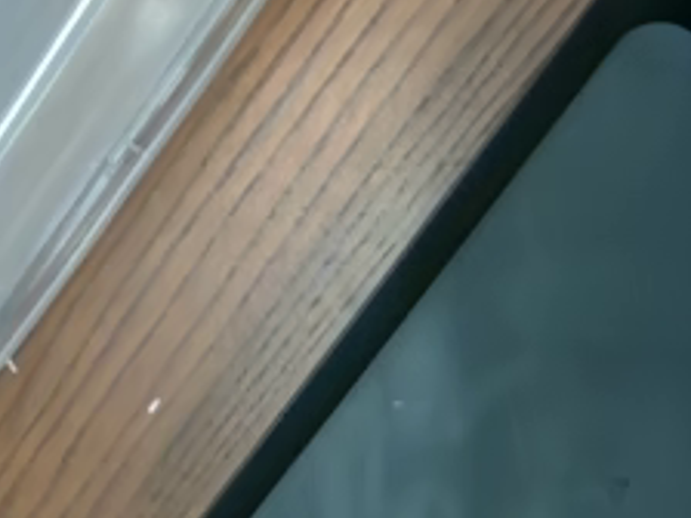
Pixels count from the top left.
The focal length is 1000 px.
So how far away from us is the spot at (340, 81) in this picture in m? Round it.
0.34
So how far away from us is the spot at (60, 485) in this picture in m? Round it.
0.36
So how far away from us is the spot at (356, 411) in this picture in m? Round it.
0.33
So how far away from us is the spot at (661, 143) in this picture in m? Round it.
0.31
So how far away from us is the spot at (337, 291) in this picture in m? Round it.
0.34
